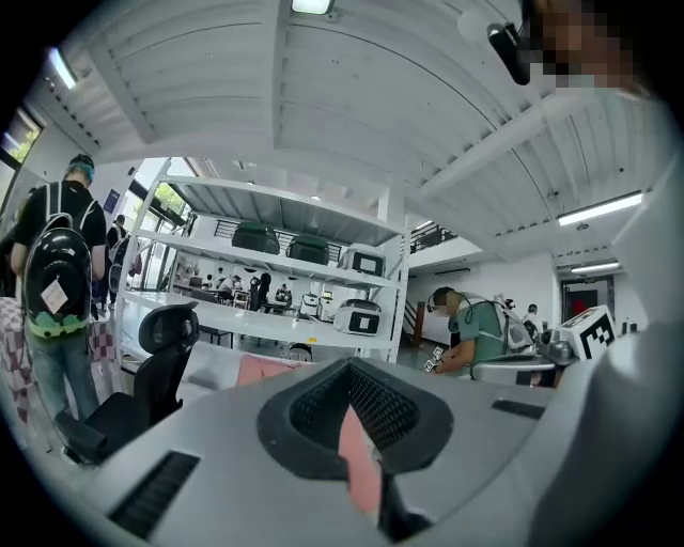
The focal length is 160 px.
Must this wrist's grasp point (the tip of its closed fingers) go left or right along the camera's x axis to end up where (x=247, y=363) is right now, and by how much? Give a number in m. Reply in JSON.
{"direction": "left", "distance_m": 0.526}

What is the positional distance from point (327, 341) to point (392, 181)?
1.852 metres

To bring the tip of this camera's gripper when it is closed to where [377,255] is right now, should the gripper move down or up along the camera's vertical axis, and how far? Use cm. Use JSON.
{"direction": "up", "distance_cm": 19.2}

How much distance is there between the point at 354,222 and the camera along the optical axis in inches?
46.79

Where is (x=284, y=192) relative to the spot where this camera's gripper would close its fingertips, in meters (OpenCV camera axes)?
(-0.383, -0.571, 0.806)

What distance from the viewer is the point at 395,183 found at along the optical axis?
173.6 centimetres

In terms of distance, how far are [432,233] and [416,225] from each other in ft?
1.666

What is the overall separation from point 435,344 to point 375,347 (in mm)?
4362

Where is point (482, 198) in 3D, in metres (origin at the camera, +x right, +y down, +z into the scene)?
(1.861, -1.039, 1.661)

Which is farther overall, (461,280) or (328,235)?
(461,280)

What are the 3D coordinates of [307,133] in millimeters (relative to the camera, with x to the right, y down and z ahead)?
(-391, -1496, 1350)

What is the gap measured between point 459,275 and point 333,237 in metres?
3.943

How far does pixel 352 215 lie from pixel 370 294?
834 millimetres

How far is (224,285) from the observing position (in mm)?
4034

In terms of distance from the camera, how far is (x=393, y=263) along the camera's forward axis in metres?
1.277

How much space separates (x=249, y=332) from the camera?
0.782m

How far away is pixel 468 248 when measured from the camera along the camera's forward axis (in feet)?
9.603

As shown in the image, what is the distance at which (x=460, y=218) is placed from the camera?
209.5cm

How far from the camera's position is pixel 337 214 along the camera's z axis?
1102 mm

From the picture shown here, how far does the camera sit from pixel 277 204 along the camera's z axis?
3.494 ft

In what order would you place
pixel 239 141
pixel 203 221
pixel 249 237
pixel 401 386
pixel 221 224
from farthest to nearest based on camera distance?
pixel 221 224, pixel 203 221, pixel 239 141, pixel 249 237, pixel 401 386

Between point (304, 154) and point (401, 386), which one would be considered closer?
point (401, 386)

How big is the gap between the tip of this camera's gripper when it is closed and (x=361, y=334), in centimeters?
109.9

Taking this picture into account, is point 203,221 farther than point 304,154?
Yes

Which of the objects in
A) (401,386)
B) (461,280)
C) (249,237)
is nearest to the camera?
(401,386)

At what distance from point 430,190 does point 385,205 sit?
24.09 inches

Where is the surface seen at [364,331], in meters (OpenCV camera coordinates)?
(0.149, 0.415, 1.133)
